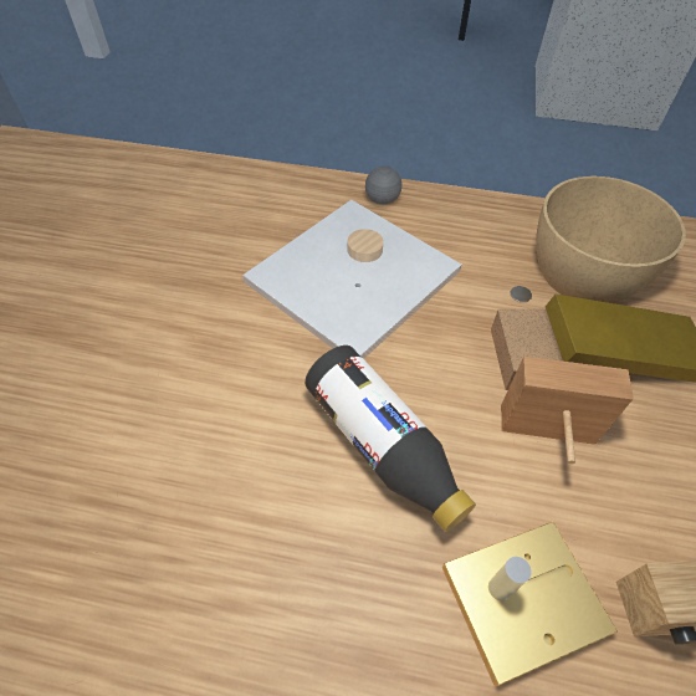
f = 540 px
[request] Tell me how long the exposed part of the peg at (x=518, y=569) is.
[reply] 4.9 centimetres
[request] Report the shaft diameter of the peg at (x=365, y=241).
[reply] 3.8 centimetres
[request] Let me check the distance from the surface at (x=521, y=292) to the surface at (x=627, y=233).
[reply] 13.8 centimetres
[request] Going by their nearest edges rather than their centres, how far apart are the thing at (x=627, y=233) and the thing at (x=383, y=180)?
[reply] 15.8 centimetres
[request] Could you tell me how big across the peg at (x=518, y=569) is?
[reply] 1.6 centimetres
